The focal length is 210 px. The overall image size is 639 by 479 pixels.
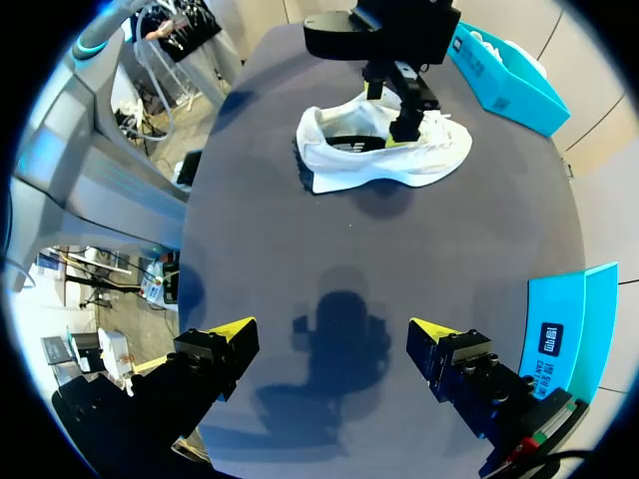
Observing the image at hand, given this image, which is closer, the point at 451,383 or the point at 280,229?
the point at 451,383

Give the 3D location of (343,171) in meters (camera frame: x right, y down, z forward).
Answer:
(0.014, -0.101, 0.274)

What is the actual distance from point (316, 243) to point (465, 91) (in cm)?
53.9

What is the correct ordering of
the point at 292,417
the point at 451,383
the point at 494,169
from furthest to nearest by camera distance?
the point at 494,169 → the point at 292,417 → the point at 451,383

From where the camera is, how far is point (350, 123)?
264 millimetres

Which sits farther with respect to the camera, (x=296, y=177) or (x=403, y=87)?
(x=296, y=177)

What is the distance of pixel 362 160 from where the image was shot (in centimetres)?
24.2

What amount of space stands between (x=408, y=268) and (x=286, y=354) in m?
0.218

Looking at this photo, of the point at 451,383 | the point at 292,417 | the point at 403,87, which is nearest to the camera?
the point at 451,383

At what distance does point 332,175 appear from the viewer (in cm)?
29.1

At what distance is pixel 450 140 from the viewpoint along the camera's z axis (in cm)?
25.5

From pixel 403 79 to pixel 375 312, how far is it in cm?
27.5

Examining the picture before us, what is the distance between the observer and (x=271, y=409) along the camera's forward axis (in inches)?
10.02

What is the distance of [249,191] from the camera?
324 mm

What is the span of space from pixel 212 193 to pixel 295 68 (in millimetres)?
382

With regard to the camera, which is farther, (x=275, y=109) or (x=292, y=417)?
(x=275, y=109)

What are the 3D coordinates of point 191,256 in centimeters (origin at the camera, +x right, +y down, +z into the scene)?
(-25.1, 2.0, 31.0)

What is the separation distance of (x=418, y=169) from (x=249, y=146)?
30.1cm

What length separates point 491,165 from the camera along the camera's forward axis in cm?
30.6

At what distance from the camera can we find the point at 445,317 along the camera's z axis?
0.875ft

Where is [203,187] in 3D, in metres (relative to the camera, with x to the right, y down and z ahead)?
(-0.249, -0.111, 0.334)

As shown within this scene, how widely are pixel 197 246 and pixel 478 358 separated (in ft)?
1.287

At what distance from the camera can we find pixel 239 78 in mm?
400
